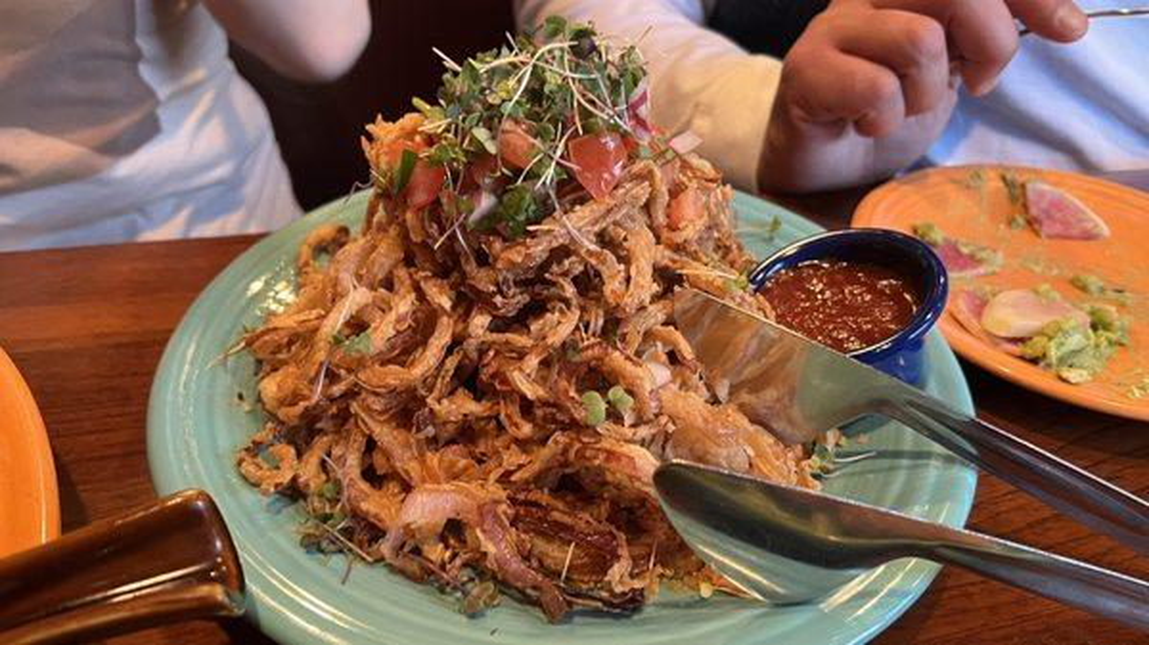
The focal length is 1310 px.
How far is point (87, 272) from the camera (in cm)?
51.7
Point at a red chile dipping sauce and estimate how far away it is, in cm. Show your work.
Pixel: (841, 303)
Endpoints: (761, 291), (916, 309)
Span in the image = √((916 − 761)² + (309 − 291)²) = 156 px
True span ≈ 5.6 cm
Distance from the camera = focal length × true span / span in the image = 1310 × 5.6 / 156 = 47.0 cm
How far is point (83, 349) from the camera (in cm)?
48.2
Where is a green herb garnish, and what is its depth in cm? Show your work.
Pixel: (533, 106)
Endpoints: (395, 184), (632, 46)
Span in the image = √((632 − 395)² + (184 − 46)²) = 274 px
True span ≈ 8.7 cm
Distance from the camera = focal length × true span / span in the image = 1310 × 8.7 / 274 = 41.6 cm
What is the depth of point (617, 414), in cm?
39.8
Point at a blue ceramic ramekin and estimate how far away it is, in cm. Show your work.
Pixel: (893, 259)
Endpoints: (807, 238), (931, 328)
Span in the image = √((931 − 807)² + (328 − 238)²) = 153 px
True span ≈ 5.5 cm
Distance from the camera = focal length × true span / span in the image = 1310 × 5.5 / 153 = 47.1 cm
